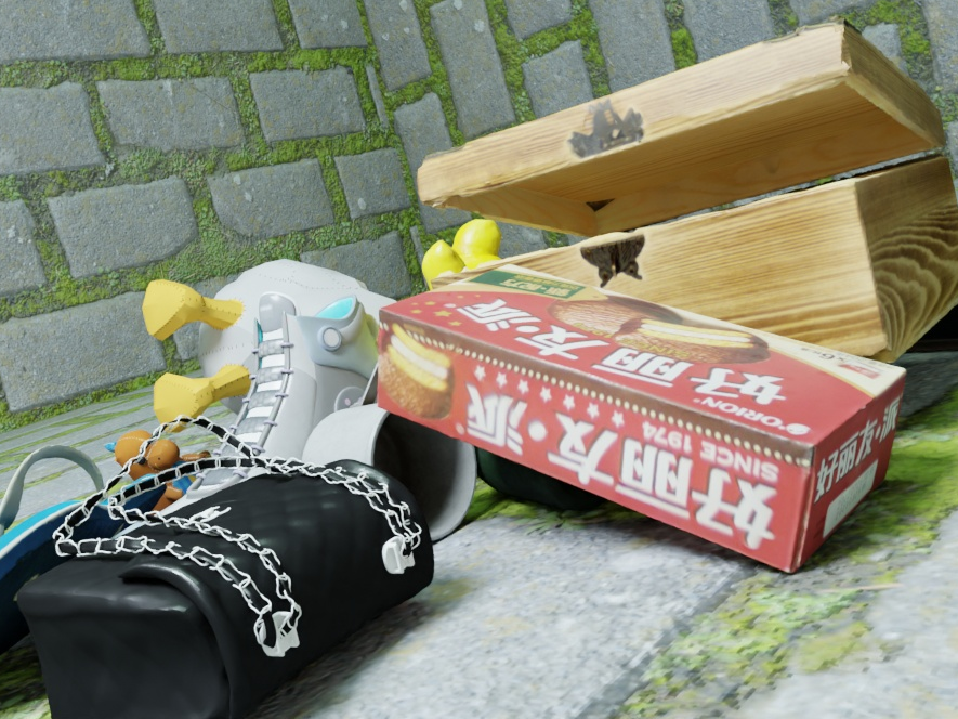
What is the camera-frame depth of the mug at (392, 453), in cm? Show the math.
Edges: (322, 419), (468, 509)
Real size parallel to the image plane ≈ 10.1 cm
Size in the image = √((468 - 322)² + (509 - 419)²) = 172 px
Focal length ≈ 990 px
Depth = focal length × real size / size in the image = 990 × 10.1 / 172 = 58.1 cm
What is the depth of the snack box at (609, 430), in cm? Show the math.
Edges: (379, 344), (882, 480)
Real size parallel to the image plane ≈ 25.6 cm
Size in the image = √((882 - 379)² + (480 - 344)²) = 521 px
Depth = focal length × real size / size in the image = 990 × 25.6 / 521 = 48.6 cm
